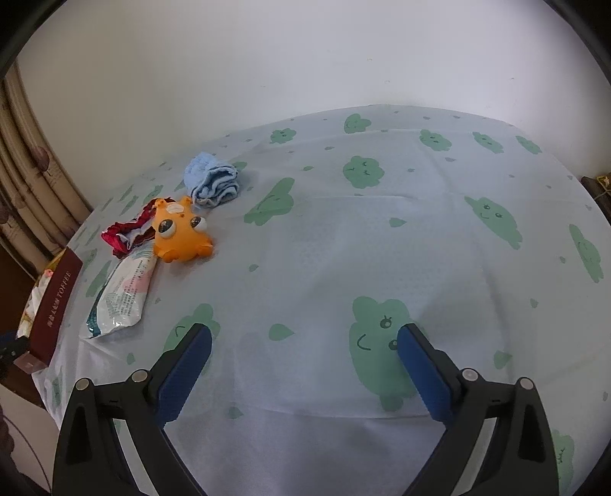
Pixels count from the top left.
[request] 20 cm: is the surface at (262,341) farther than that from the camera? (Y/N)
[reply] N
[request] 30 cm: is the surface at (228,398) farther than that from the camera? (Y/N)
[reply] N
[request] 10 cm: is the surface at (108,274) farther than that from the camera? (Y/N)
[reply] Y
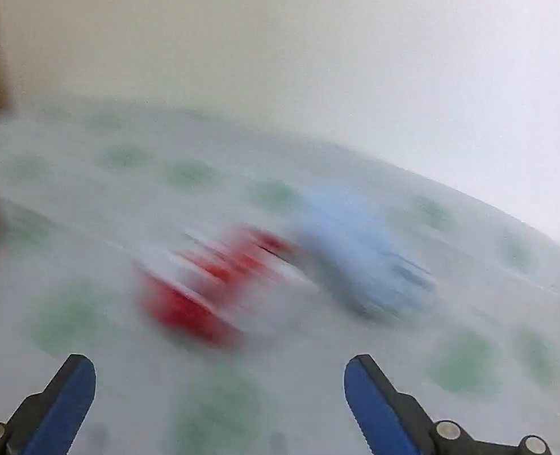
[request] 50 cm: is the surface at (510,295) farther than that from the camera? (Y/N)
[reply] N
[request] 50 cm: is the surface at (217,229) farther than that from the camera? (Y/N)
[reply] N
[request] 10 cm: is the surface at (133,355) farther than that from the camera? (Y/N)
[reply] Y
